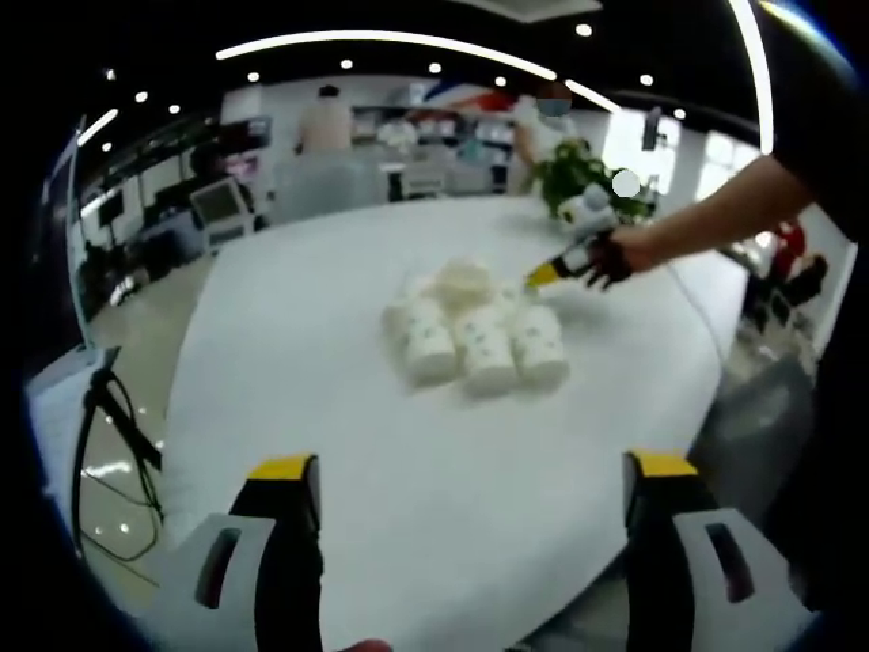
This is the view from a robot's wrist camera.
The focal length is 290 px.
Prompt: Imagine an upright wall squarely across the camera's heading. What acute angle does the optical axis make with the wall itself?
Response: 54°

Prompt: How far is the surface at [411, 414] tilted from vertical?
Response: 90°

